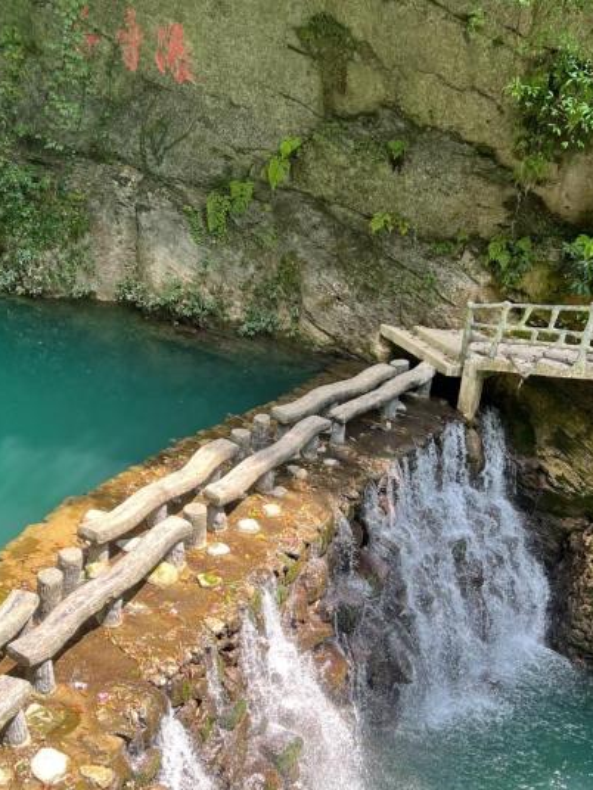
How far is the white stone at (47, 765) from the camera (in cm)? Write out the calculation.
Edges: (29, 765), (68, 765)
Physical span ≈ 28.2 cm
Span in the image = 68 - 29 = 39 px
Focal length ≈ 780 px
Depth = focal length · physical span / span in the image = 780 · 28.2 / 39 = 564.0 cm
